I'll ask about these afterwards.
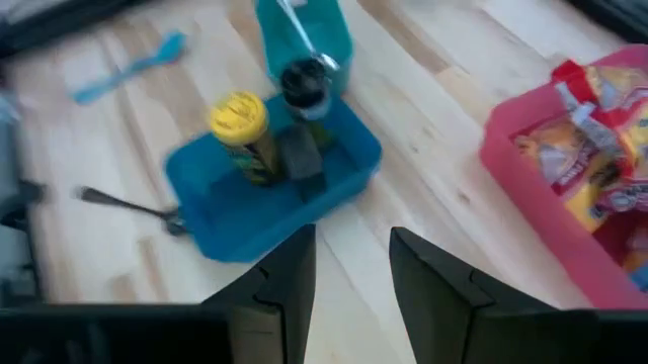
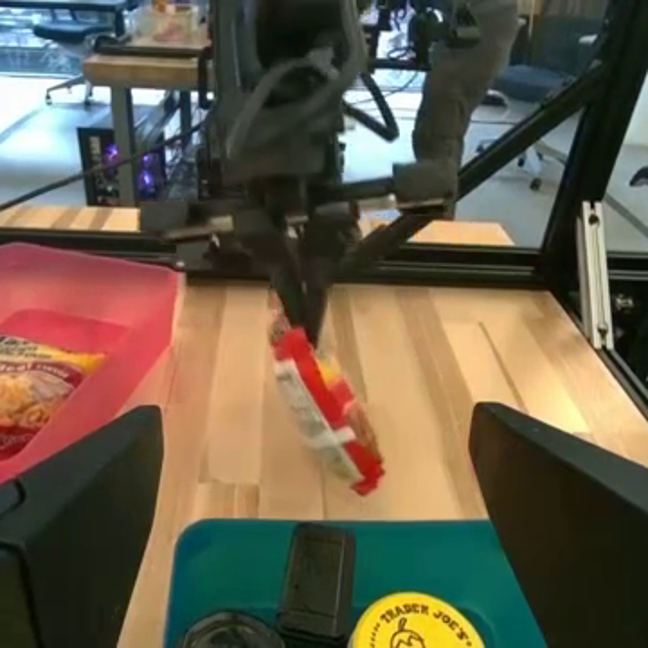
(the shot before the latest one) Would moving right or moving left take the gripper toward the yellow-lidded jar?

left

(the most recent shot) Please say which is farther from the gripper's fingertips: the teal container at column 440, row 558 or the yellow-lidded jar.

teal container

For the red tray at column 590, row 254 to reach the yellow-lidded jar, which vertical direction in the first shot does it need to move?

up

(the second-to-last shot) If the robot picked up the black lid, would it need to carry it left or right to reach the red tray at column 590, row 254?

right

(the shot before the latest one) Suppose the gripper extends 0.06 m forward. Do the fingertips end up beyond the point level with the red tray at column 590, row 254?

No

